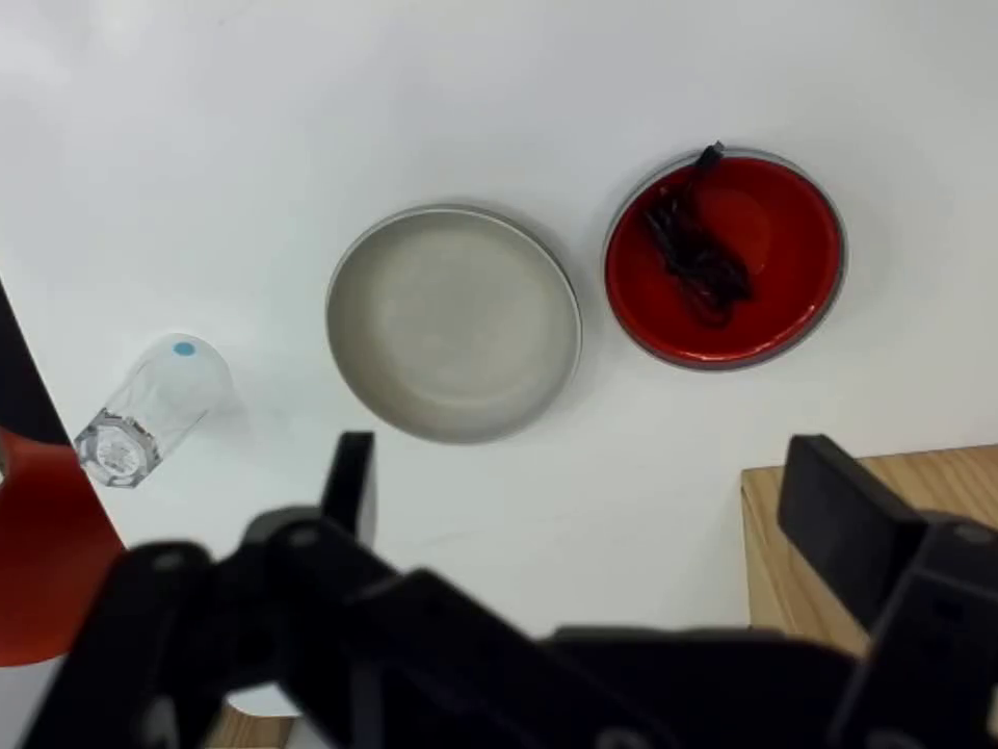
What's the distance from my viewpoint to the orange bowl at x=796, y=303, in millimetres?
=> I'd say 584 mm.
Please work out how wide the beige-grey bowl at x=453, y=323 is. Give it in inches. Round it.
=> Best guess: 9 in.
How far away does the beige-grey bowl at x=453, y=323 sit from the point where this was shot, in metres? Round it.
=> 0.69 m from the camera.
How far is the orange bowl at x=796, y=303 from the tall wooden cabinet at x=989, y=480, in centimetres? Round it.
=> Around 25 cm, point to point.
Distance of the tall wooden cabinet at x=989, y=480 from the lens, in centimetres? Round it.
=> Around 64 cm.
